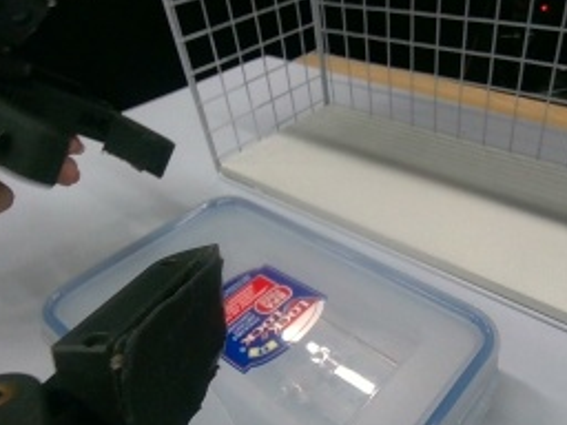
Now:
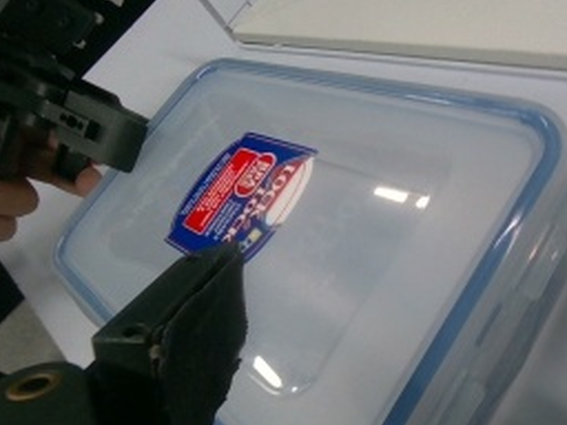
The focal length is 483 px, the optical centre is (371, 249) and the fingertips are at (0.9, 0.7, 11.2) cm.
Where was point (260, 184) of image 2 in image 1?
[277, 308]
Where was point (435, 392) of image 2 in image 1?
out of view
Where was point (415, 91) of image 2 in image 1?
[398, 276]
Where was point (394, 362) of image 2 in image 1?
out of view
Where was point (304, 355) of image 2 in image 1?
out of view
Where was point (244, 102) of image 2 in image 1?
[262, 240]
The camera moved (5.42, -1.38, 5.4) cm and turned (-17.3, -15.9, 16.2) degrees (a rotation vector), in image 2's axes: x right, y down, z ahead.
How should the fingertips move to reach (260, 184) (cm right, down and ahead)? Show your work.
Same point in image 1: (277, 308)
Lens distortion: small
Corrected for the turn = (277, 308) rotated by (17.3, 15.9, -16.2) degrees = (411, 167)
Shift in x = 411 - 260 = 151 px
Pixels from centre = 411 - 371 = 40 px
Depth = (focal length × move right - pixels from centre × move ahead) / shift = (483 × 5.42 - 40 × 5.4) / 151 = (2617.86 - 216) / 151 = 2401.86 / 151 = 15.9 cm
Right of the camera = (x - centre x) × depth / focal length = (260 - 371) × 15.9 / 483 = -3.7 cm
Down from the camera = (y - centre y) × depth / focal length = (184 - 249) × 15.9 / 483 = -2.1 cm
From the fingertips = (right, down, depth) - fingertips = (-3.7, -2.1, 15.9) - (0.9, 0.7, 11.2) = (-4.6, -2.8, 4.7) cm
Between the fingers? no
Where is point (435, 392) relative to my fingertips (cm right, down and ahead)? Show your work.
Same point in image 1: out of view, so can't triangulate
Depth ≈ 10.8 cm
Right of the camera = (x - centre x) × depth / focal length = (435 - 371) × 10.8 / 483 = 1.4 cm
Down from the camera = (y - centre y) × depth / focal length = (392 - 249) × 10.8 / 483 = 3.2 cm
From the fingertips = (right, down, depth) - fingertips = (1.4, 3.2, 10.8) - (0.9, 0.7, 11.2) = (0.5, 2.5, -0.4) cm
Between the fingers? no
